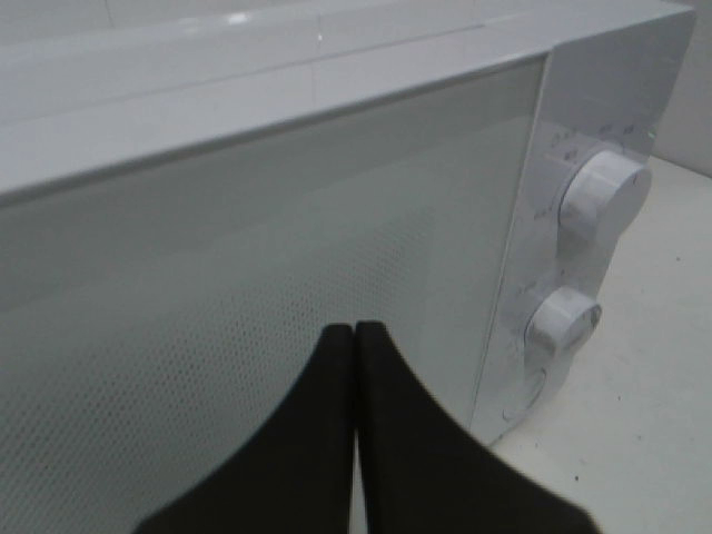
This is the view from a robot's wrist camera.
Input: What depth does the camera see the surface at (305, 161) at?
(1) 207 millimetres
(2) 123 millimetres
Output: 2
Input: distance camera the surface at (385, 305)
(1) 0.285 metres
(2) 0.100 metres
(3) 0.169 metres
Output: 3
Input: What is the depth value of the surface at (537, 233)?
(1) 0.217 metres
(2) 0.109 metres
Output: 1
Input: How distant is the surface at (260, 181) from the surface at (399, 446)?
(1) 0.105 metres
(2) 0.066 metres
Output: 2
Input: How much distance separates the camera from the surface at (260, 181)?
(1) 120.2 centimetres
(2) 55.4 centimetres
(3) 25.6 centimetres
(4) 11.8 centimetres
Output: 4
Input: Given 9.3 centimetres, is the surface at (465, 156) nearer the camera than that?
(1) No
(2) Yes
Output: 1
